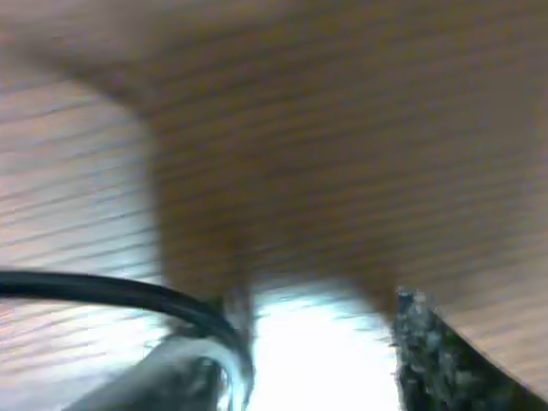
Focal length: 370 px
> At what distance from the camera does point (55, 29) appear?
83 mm.
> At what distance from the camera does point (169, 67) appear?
85 mm.
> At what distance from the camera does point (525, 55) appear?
83 mm.
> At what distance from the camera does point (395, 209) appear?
93 mm.
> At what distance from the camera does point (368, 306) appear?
100 mm.
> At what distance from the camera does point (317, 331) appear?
102 mm.
